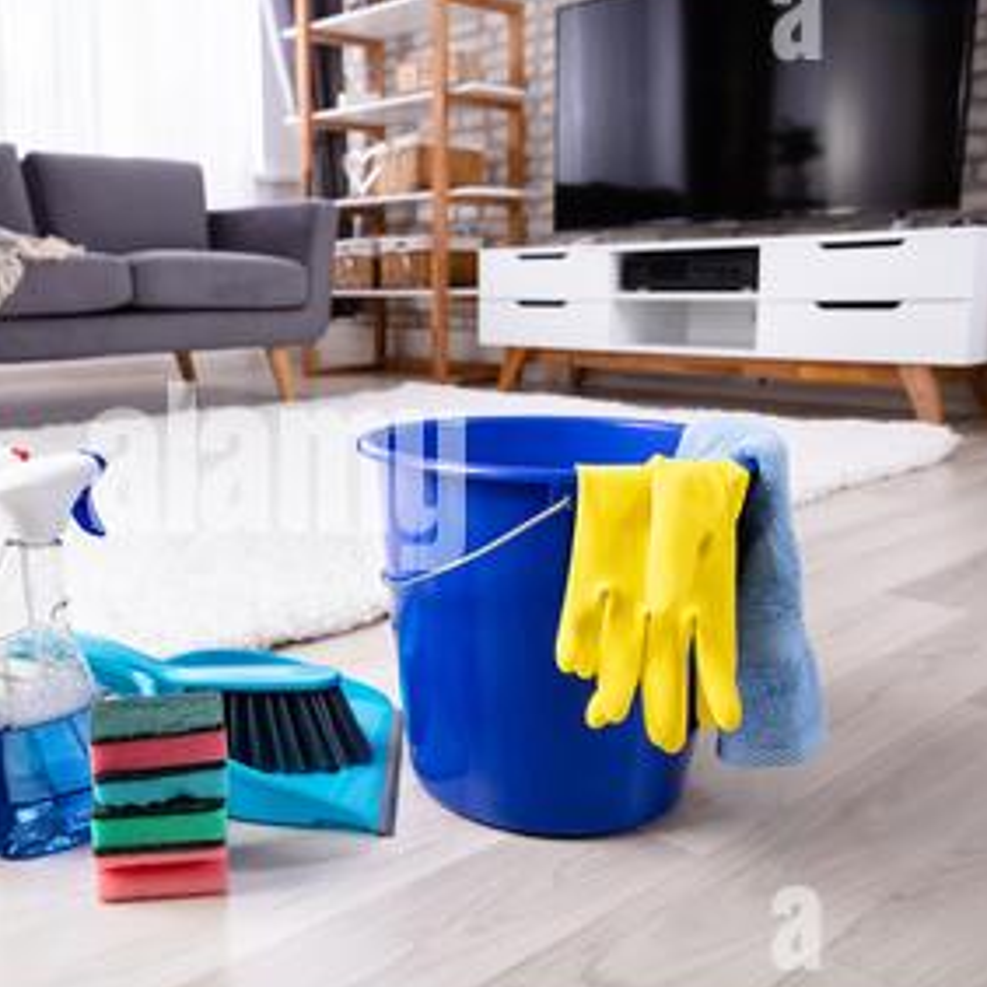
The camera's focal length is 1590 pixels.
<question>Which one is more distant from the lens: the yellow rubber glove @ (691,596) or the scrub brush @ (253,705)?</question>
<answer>scrub brush</answer>
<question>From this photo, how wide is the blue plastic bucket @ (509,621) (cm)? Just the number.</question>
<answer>29.9</answer>
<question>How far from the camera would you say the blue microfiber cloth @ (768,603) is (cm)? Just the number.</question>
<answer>106.3</answer>
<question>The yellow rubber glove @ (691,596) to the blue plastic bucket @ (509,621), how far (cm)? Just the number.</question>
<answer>13.5</answer>
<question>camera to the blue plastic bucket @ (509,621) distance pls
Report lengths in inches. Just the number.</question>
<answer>43.1</answer>
